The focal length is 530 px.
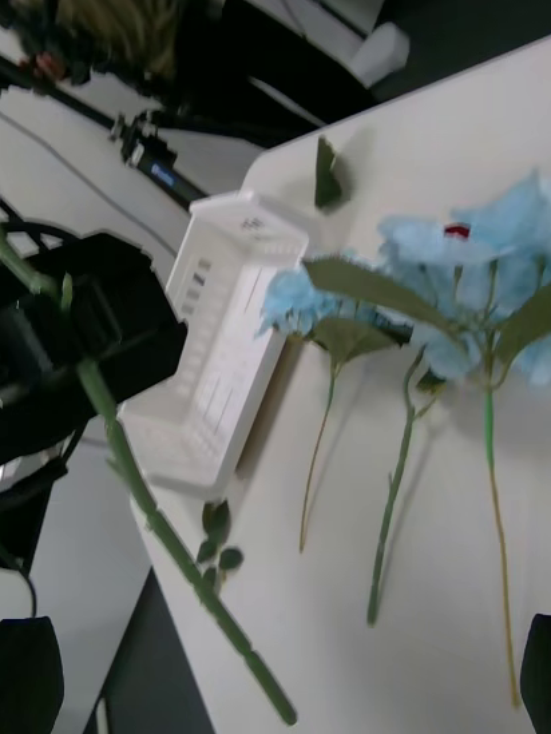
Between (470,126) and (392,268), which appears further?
(470,126)

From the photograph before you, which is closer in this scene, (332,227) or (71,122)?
(332,227)

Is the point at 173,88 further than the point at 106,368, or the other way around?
the point at 173,88

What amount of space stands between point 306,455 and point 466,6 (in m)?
2.06

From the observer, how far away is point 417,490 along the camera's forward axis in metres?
0.41

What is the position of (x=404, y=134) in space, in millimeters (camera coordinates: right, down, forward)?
(143, -258, 582)

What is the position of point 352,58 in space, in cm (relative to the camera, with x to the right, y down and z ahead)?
(35.5, -142.6, 242.1)

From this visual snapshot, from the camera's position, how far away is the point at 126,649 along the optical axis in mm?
2815

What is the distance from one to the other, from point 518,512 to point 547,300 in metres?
0.15

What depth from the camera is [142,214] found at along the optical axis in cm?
219.2

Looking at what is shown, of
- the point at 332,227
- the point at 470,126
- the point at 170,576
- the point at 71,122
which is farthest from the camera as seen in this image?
the point at 71,122

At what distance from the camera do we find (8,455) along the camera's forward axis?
0.646 ft

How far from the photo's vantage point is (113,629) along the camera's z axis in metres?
2.75

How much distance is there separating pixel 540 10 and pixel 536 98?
1.53m

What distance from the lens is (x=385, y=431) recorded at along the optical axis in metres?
0.46

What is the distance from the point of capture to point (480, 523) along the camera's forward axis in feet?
1.15

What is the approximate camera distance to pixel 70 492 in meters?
2.45

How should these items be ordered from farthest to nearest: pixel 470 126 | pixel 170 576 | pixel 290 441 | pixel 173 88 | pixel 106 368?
pixel 173 88
pixel 170 576
pixel 290 441
pixel 470 126
pixel 106 368

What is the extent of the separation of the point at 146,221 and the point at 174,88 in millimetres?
1103

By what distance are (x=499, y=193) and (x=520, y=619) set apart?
12.65 inches

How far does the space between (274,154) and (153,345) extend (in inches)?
30.88

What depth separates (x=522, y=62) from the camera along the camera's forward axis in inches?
17.90

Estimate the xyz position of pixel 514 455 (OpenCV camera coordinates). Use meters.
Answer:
(0.158, 0.059, 0.345)
